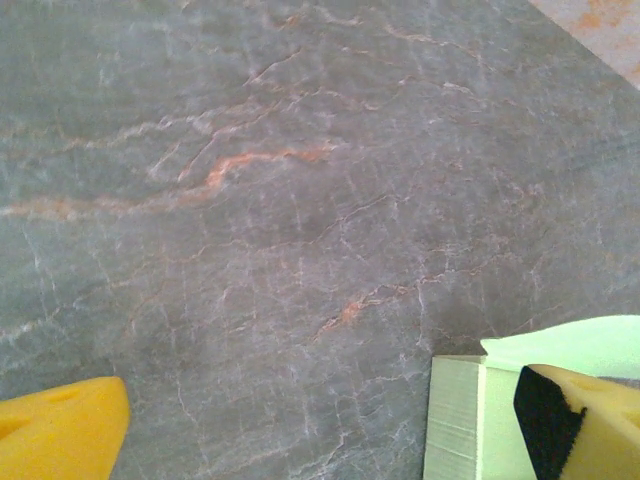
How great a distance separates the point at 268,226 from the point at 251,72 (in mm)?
92

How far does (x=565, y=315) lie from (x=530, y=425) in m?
0.34

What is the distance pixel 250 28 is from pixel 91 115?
0.353 feet

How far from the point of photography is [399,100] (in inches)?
11.52

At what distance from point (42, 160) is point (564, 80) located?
504 mm

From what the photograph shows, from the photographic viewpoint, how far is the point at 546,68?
1.378 feet

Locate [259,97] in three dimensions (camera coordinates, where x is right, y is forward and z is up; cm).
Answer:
(-3.3, 23.0, 8.4)

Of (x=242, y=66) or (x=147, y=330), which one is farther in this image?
(x=242, y=66)

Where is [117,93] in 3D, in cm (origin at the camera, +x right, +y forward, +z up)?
(-9.6, 18.9, 7.2)

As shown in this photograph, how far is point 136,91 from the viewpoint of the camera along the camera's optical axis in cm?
19.4

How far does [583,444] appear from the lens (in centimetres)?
7.2

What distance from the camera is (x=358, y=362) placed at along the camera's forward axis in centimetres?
24.2

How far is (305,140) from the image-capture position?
243 millimetres

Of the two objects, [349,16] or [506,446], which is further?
[506,446]

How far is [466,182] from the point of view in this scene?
1.054 ft

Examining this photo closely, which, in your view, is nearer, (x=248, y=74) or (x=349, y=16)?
(x=248, y=74)

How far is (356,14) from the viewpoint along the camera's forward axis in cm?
28.1

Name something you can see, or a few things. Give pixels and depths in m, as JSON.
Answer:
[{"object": "patterned wall", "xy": [600, 25], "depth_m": 0.450}]
